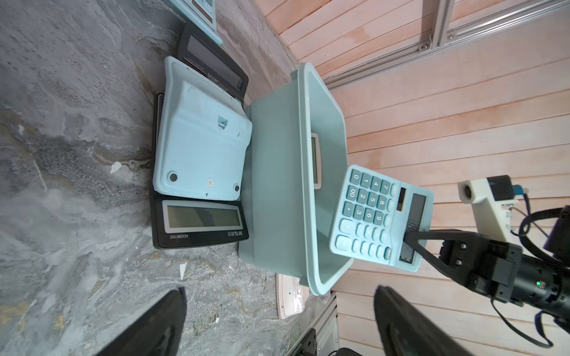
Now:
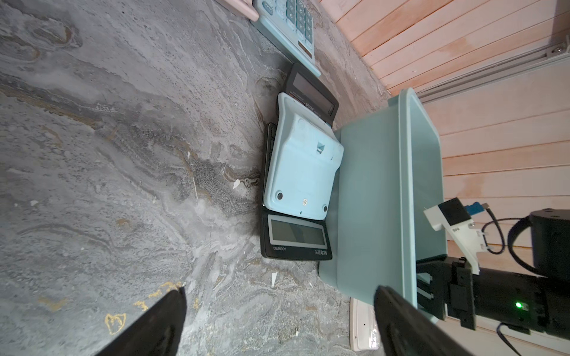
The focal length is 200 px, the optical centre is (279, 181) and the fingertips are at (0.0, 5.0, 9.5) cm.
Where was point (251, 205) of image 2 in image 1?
[143, 191]
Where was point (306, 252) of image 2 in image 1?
[216, 235]
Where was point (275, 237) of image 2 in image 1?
[173, 224]
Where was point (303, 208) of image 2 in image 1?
[209, 189]
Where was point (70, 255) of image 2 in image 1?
out of view
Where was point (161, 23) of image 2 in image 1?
out of view
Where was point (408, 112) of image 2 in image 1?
[306, 86]
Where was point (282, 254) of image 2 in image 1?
[184, 242]
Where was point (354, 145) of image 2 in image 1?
[264, 121]
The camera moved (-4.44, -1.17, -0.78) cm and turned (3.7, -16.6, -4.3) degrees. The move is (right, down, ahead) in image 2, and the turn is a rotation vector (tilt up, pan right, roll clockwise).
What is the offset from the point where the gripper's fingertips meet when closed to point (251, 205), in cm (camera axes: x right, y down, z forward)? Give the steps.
Same point in image 1: (143, 191)
Lens distortion: small
With the camera's turn undone = (143, 191) rotated by (-3.7, 16.6, 4.3) degrees = (214, 195)
Disparity in x = 214 - 251 = -37 px
Pixels from centre = 214 - 279 = -65 px
Depth = (focal length * move right - pixels from centre * move ahead) / disparity = (200 * (-4.44) - (-65) * (-0.78)) / (-37) = (-888 - 50.7) / (-37) = -938.7 / (-37) = 25.4 cm
Right of the camera ≈ -3.6 cm
Down from the camera ≈ 2.8 cm
From the fingertips = (right, down, depth) - fingertips = (-3.6, 2.8, 25.4) - (0.0, 5.0, 9.5) = (-3.6, -2.2, 15.9) cm
Between the fingers? no
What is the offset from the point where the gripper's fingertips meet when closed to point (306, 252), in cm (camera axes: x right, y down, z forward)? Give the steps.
Same point in image 1: (216, 235)
Lens distortion: small
With the camera's turn undone = (216, 235) rotated by (-3.7, 16.6, 4.3) degrees = (271, 243)
Disparity in x = 271 - 306 = -35 px
Pixels from centre = 271 - 279 = -8 px
Depth = (focal length * move right - pixels from centre * move ahead) / disparity = (200 * (-4.44) - (-8) * (-0.78)) / (-35) = (-888 - 6.24) / (-35) = -894.24 / (-35) = 25.5 cm
Right of the camera ≈ 3.4 cm
Down from the camera ≈ 8.4 cm
From the fingertips = (right, down, depth) - fingertips = (3.4, 8.4, 25.5) - (0.0, 5.0, 9.5) = (3.4, 3.4, 16.0) cm
Between the fingers? no
